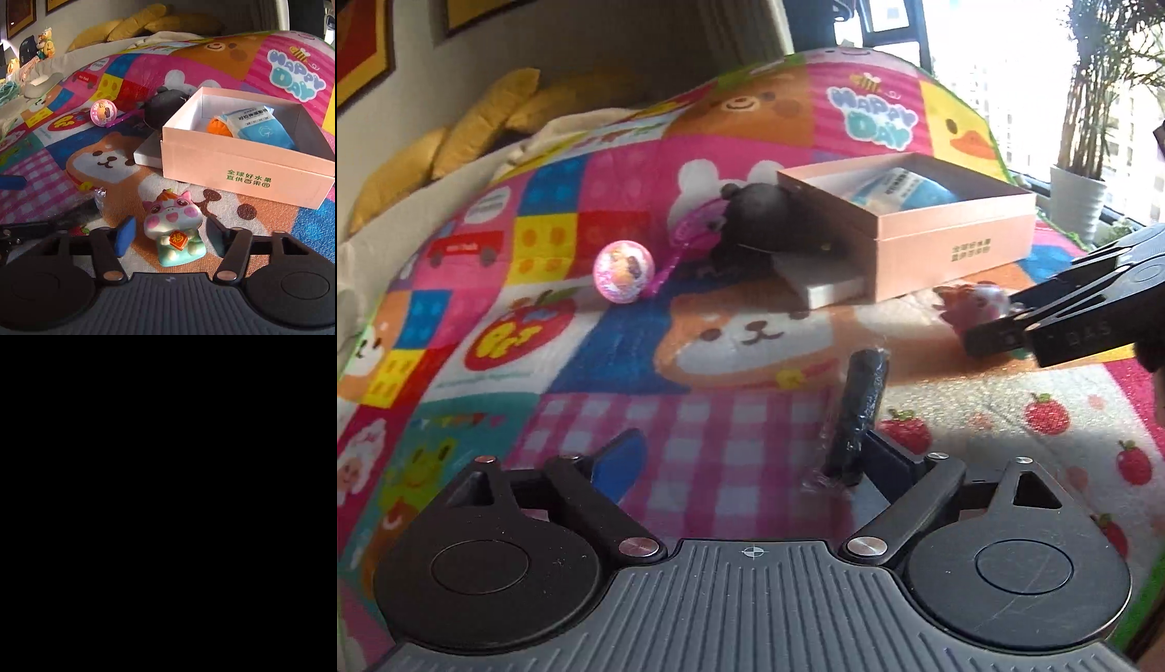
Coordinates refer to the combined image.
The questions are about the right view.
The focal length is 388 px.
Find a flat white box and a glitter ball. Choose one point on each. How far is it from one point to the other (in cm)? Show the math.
Flat white box: at (824, 279), depth: about 27.8 cm
Glitter ball: at (624, 268), depth: about 31.6 cm
Difference across the image: about 16.4 cm
Depth difference = 31.6 - 27.8 = 3.8 cm
Distance = sqrt(difference across the image^2 + depth difference^2) = sqrt(16.4^2 + 3.8^2) = 16.8 cm
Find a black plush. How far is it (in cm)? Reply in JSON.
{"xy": [761, 217], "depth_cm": 31.4}
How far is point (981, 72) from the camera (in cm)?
163.1
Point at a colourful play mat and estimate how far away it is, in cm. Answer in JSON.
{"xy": [545, 361], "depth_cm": 26.7}
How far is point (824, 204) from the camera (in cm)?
30.0
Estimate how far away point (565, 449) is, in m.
0.190
